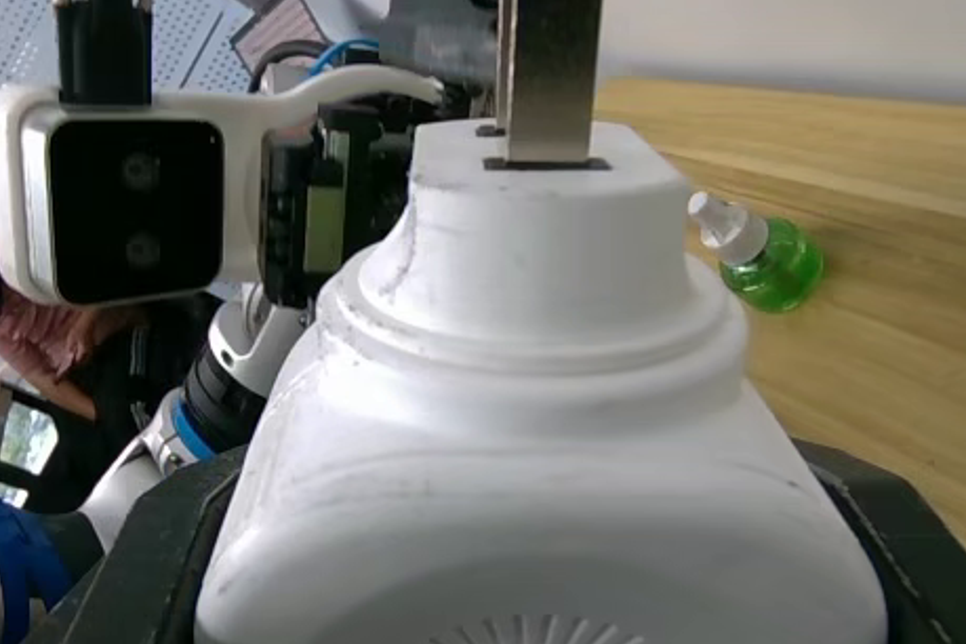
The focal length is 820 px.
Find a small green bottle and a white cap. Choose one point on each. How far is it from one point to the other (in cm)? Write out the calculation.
Small green bottle: pixel (769, 257), depth ~ 41.5 cm
White cap: pixel (735, 232), depth ~ 40.8 cm
Gap across the image ~ 2.3 cm
Depth gap = 41.5 - 40.8 = 0.7 cm
Distance = sqrt(gap across the image**2 + depth gap**2) = sqrt(2.3**2 + 0.7**2) = 2.4 cm
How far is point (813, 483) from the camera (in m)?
0.066
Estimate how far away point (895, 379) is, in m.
0.361
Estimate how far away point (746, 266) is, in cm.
42.1
